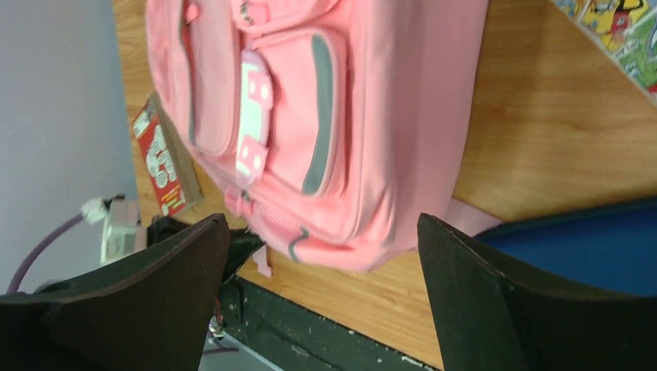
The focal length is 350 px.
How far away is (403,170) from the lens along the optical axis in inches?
8.88

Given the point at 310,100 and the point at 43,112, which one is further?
the point at 43,112

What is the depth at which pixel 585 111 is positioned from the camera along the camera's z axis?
0.243m

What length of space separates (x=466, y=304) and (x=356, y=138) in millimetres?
134

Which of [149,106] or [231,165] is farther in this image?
[149,106]

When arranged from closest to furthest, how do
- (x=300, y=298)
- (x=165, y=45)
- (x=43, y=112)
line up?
(x=165, y=45)
(x=300, y=298)
(x=43, y=112)

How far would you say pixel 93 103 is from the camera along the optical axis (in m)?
0.674

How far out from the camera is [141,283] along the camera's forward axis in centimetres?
7.8

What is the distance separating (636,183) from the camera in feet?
0.771

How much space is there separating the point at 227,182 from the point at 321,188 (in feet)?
0.647

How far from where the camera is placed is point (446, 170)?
254 millimetres

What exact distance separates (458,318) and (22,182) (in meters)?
0.776

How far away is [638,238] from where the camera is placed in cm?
21.4

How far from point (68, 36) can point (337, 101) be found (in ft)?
2.221

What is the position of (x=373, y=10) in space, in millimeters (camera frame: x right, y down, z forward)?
(25, -95, 188)

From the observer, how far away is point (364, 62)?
197 millimetres

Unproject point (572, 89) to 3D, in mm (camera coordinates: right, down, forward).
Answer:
(171, -67, 246)
